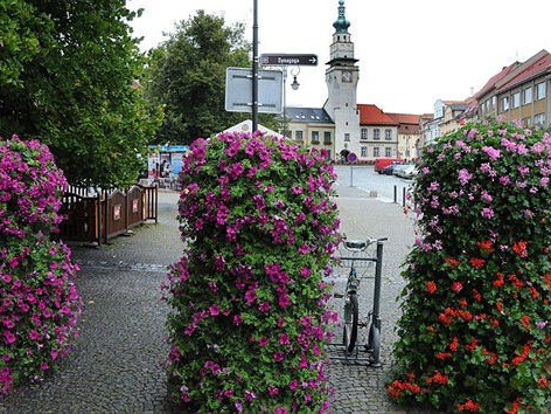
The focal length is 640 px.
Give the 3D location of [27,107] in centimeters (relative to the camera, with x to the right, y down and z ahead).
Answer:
(-343, -138, 873)

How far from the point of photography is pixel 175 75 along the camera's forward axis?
32.0m

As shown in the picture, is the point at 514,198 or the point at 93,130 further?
the point at 93,130

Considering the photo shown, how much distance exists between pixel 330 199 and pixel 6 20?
15.3 feet

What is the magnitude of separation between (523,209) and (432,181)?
1.99 feet

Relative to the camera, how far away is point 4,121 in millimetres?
8311

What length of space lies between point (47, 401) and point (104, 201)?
29.7 feet

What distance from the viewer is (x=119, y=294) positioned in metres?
8.44

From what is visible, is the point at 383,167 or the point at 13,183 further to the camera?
the point at 383,167

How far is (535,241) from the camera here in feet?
13.9

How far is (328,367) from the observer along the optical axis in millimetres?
5467

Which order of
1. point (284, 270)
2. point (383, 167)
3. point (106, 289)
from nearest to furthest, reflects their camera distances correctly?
point (284, 270) < point (106, 289) < point (383, 167)

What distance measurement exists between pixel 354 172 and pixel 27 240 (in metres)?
71.3

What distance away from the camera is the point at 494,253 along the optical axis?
429 centimetres

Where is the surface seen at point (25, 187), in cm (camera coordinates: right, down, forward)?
(-182, -14, 460)

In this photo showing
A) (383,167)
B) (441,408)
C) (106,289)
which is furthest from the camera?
(383,167)

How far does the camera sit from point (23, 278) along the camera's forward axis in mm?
4687

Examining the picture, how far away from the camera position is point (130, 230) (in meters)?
15.6

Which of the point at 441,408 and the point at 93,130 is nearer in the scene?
the point at 441,408

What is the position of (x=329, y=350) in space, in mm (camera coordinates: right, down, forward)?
(491, 1300, 5889)

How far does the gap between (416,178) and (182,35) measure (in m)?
30.0

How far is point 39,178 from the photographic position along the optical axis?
4.74m

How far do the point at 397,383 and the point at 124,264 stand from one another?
724 centimetres
